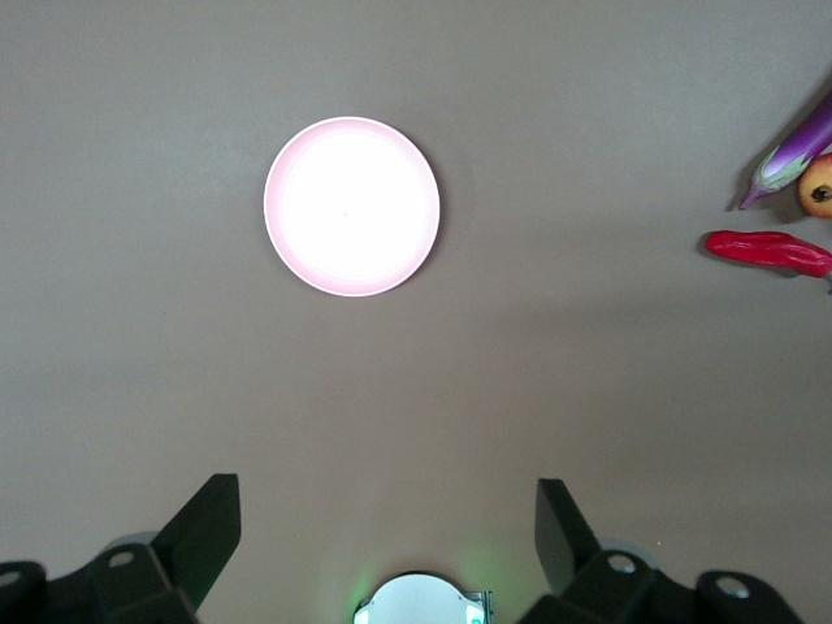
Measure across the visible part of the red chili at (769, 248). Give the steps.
True span ≈ 3.6 cm
Edges: (766, 264), (773, 232)
Apparent span = √((773 − 766)² + (264 − 232)²) = 33 px
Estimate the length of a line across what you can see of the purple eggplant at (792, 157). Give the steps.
True span ≈ 3.4 cm
Edges: (780, 145), (803, 168)
Apparent span = √((803 − 780)² + (168 − 145)²) = 33 px
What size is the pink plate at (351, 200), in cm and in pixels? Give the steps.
True span ≈ 19.9 cm
Edges: (351, 117), (351, 295)
Apparent span = 295 − 117 = 178 px
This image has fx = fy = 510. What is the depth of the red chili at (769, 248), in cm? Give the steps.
Distance = focal length × true span ÷ apparent span = 510 × 3.6 ÷ 33 = 55.6 cm
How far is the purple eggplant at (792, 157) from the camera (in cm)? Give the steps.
Distance = focal length × true span ÷ apparent span = 510 × 3.4 ÷ 33 = 52.5 cm
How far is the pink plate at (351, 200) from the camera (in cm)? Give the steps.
Distance = focal length × true span ÷ apparent span = 510 × 19.9 ÷ 178 = 57.0 cm
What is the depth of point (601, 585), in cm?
9.8
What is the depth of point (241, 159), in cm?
57.8
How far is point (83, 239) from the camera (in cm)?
60.7
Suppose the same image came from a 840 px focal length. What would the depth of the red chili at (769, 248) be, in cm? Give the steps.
Distance = focal length × true span ÷ apparent span = 840 × 3.6 ÷ 33 = 91.6 cm
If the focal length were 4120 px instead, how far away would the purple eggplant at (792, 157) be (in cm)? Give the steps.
Distance = focal length × true span ÷ apparent span = 4120 × 3.4 ÷ 33 = 424.5 cm
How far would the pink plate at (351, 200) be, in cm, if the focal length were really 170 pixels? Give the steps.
Distance = focal length × true span ÷ apparent span = 170 × 19.9 ÷ 178 = 19.0 cm
